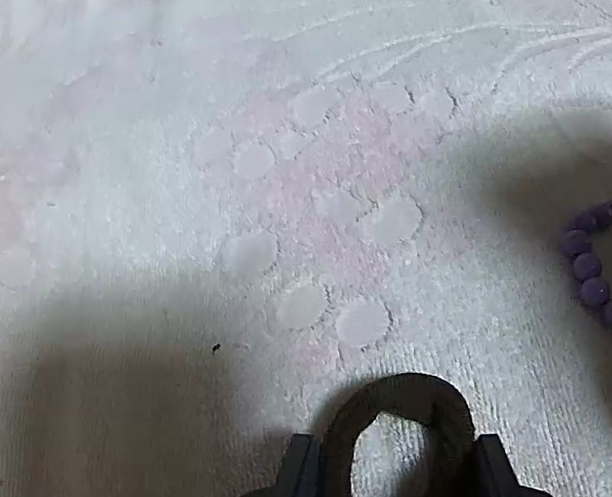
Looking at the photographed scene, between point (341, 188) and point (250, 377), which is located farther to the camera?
point (341, 188)

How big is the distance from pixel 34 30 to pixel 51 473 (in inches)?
14.53

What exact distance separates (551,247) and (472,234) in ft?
0.087

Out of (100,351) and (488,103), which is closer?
(100,351)

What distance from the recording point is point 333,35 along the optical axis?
0.244 meters

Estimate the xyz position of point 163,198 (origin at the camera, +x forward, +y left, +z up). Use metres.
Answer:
(0.188, 0.055, 0.020)

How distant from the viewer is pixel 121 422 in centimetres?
13.7

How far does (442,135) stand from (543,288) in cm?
7.4

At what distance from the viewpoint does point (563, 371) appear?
12.5cm

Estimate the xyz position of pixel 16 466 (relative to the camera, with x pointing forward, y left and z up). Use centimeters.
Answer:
(13.0, 9.5, -6.3)

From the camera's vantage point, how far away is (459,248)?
155 mm

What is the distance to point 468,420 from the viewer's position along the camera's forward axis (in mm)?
119

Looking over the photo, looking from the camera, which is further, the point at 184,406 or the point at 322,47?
the point at 322,47

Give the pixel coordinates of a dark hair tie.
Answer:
(396,481)

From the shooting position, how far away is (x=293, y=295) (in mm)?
155

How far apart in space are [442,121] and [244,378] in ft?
0.402

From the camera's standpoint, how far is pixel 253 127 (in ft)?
0.667

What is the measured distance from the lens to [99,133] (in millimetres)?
222

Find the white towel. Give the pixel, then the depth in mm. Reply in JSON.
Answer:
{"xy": [227, 126], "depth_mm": 207}
